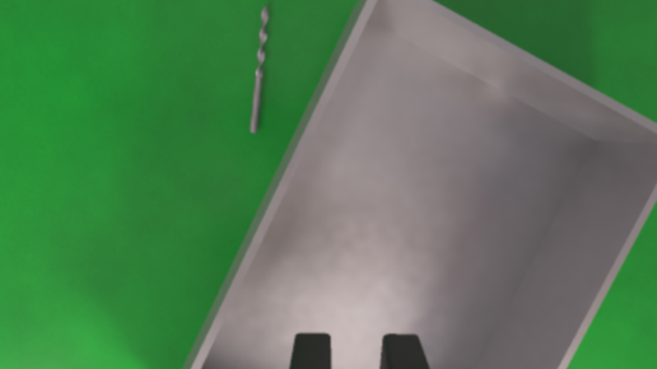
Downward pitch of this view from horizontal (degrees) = 80
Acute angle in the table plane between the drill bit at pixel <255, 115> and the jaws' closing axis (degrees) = 84
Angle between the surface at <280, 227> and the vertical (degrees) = 90
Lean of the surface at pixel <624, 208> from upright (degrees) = 0
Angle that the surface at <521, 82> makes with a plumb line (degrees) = 0
